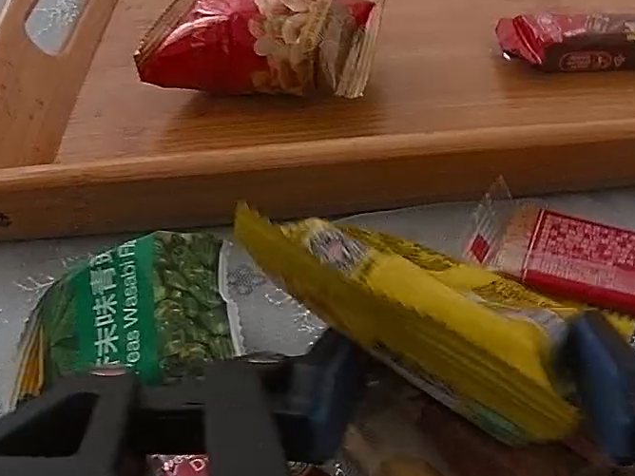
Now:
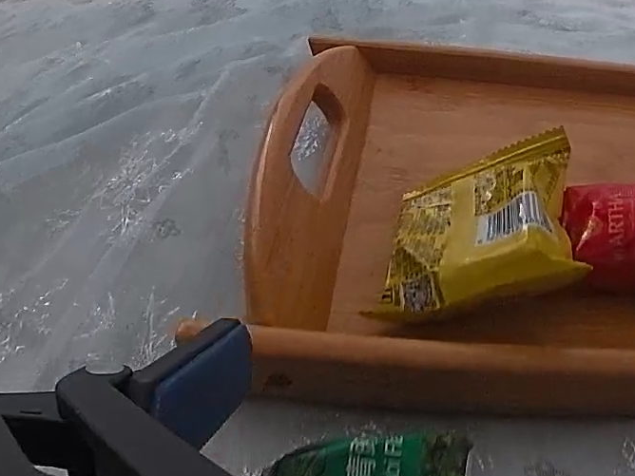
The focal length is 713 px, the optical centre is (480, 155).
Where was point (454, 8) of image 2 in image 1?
out of view
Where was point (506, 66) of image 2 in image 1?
out of view
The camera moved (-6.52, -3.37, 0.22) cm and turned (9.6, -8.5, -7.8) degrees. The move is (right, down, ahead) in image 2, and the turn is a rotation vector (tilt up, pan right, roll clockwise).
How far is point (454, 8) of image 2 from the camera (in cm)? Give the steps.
Match in image 1: out of view, so can't triangulate
Estimated depth: about 52.1 cm
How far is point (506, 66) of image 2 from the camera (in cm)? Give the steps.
Match in image 1: out of view, so can't triangulate
Estimated depth: about 41.5 cm
